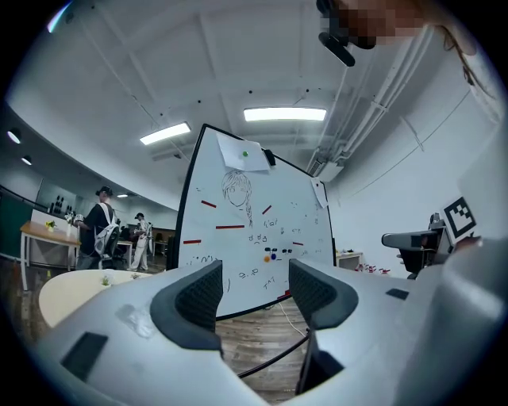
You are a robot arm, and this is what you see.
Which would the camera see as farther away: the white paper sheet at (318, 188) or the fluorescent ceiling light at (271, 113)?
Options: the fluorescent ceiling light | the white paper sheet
the fluorescent ceiling light
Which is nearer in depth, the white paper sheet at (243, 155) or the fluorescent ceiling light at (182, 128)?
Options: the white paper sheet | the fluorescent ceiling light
the white paper sheet
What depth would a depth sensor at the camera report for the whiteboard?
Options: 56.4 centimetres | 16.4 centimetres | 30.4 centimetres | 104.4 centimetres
56.4 centimetres
